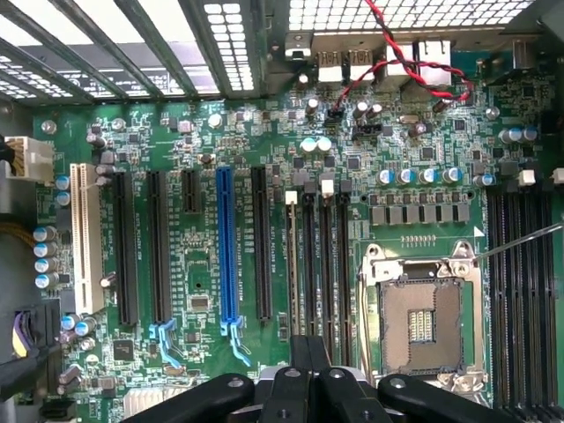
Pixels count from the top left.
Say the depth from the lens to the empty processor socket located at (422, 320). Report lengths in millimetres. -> The range from the camera to the empty processor socket located at (422, 320) is 214 mm.
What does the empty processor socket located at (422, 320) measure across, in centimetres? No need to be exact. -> The estimated width of the empty processor socket located at (422, 320) is 5 cm.
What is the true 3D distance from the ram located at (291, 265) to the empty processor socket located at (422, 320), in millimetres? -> Taking depth into account, the ram located at (291, 265) and the empty processor socket located at (422, 320) are 89 mm apart.
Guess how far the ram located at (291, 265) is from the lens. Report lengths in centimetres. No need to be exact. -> Relative to the camera, the ram located at (291, 265) sits at a depth of 21 cm.
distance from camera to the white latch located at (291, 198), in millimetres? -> The camera sees the white latch located at (291, 198) at a depth of 192 mm.
